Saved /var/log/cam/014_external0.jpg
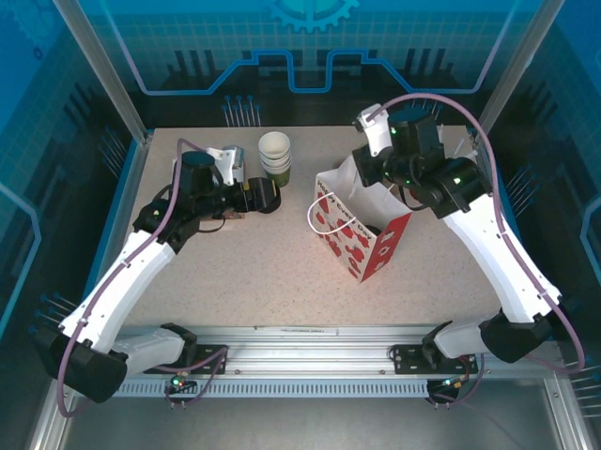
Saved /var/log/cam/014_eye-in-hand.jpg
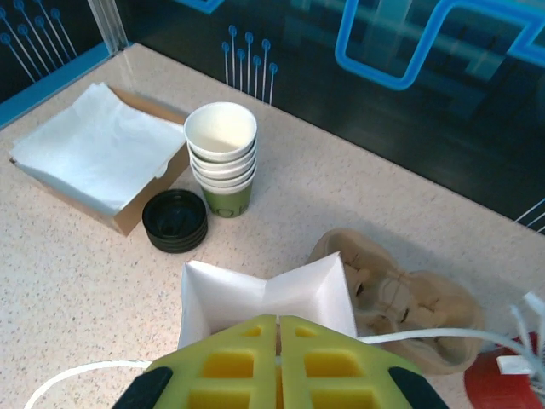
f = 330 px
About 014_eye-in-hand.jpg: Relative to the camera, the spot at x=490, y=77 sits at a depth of 44 cm.
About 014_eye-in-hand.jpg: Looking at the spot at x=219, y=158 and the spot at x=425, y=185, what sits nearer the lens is the spot at x=219, y=158.
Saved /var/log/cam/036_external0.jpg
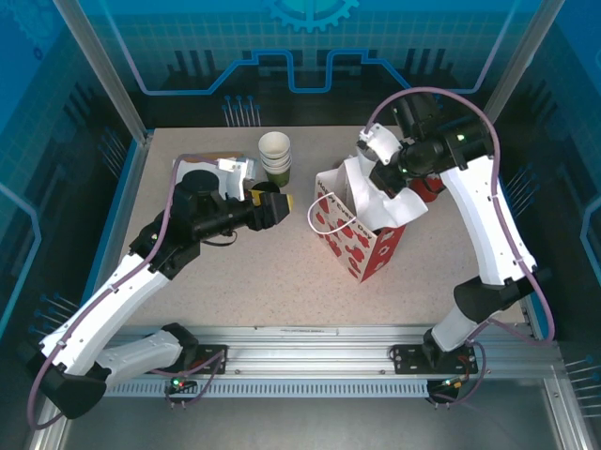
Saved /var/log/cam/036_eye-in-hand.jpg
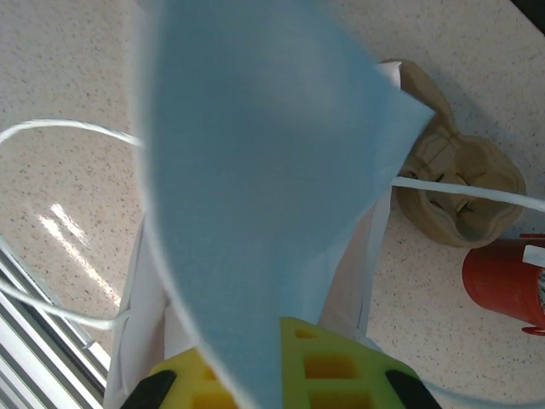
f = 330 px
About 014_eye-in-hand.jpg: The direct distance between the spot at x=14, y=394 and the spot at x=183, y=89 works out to 57 cm.
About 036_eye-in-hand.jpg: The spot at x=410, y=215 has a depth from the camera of 37 cm.
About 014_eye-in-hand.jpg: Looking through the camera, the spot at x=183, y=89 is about 70 cm away.
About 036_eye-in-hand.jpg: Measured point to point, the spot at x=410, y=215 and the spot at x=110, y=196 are 36 cm apart.
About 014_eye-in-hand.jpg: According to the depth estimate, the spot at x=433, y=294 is 41 cm from the camera.
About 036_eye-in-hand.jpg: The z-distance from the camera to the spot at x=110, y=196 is 41 cm.
